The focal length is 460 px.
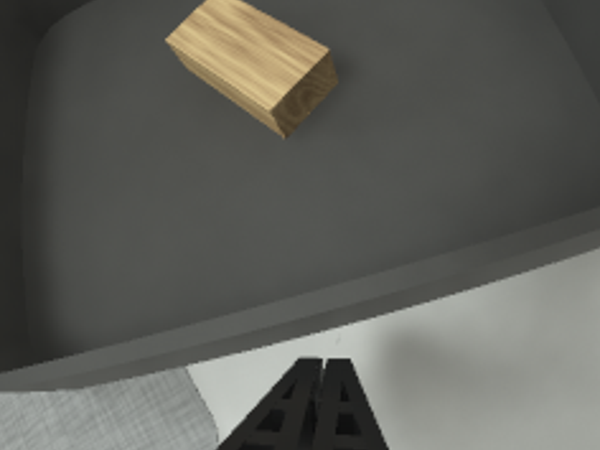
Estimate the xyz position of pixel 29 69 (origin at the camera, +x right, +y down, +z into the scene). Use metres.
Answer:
(-0.132, -0.074, 0.188)

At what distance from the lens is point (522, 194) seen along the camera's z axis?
123 mm

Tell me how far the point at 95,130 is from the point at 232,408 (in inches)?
4.54

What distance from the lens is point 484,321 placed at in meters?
0.120

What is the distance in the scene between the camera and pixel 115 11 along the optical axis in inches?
7.29

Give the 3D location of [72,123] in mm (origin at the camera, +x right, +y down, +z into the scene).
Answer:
(-95, -42, 171)

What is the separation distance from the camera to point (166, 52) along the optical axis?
0.169m

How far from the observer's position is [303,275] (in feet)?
0.432

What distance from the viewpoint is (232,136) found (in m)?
0.150

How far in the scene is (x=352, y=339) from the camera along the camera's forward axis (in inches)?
5.01

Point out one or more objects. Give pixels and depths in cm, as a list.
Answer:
- tray (385, 171): 13.4 cm
- block (255, 62): 13.4 cm

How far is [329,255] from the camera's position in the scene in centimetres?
13.2

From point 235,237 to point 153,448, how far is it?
7.4cm
